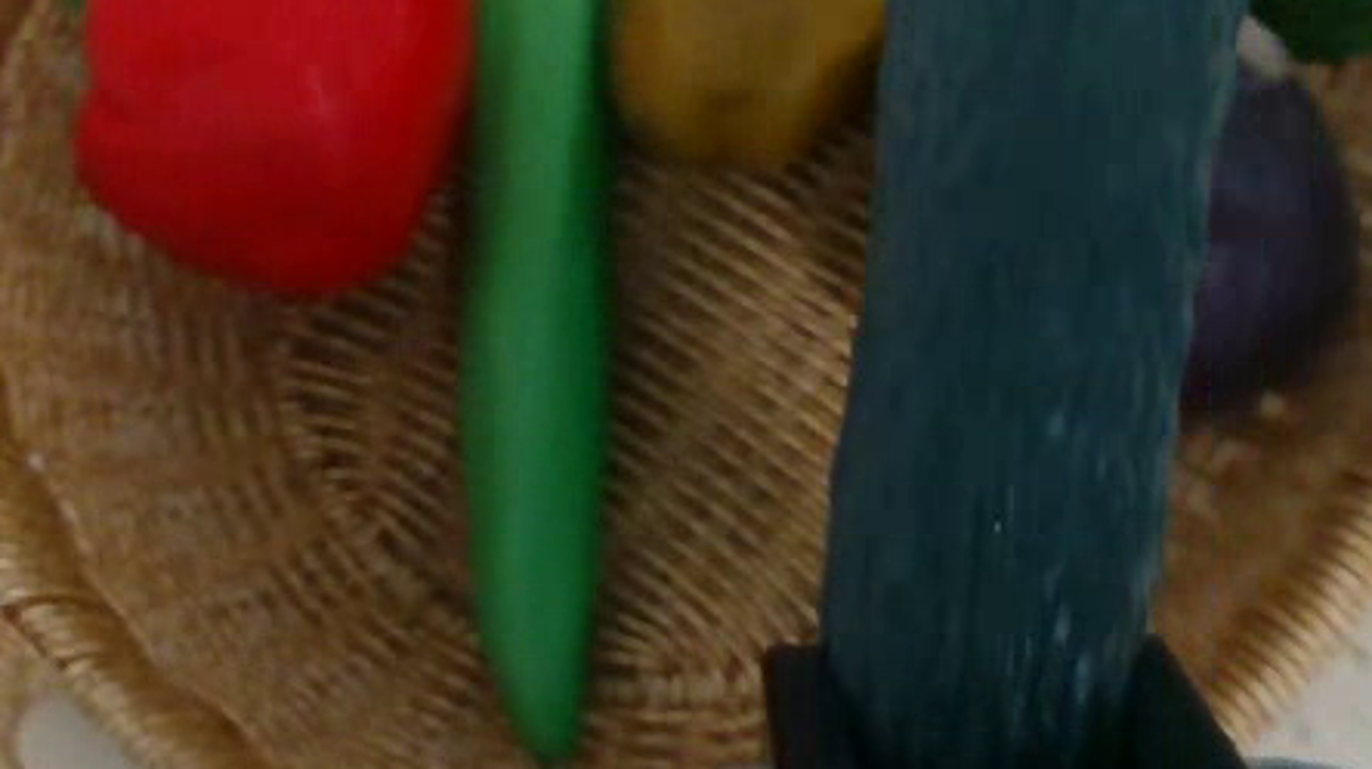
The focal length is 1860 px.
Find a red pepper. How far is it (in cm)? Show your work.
Location: (279, 1)
Edge pixels: (92, 10), (457, 115)
Size in the image = √((457 − 92)² + (115 − 10)²) = 380 px
Real size ≈ 6.4 cm
Depth = focal length × real size ÷ size in the image = 1860 × 6.4 ÷ 380 = 31.3 cm
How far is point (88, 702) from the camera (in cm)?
31.1
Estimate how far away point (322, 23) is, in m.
0.315
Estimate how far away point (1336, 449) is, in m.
0.308
